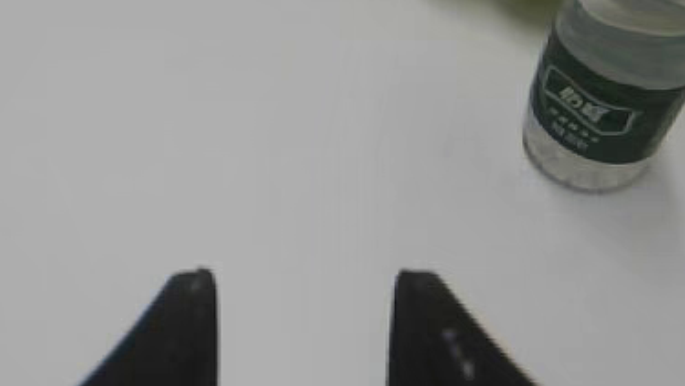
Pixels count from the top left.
The distance from the camera to the bottle located at (620, 64) is 0.378 meters.
The bottle located at (620, 64) lies to the gripper's right.
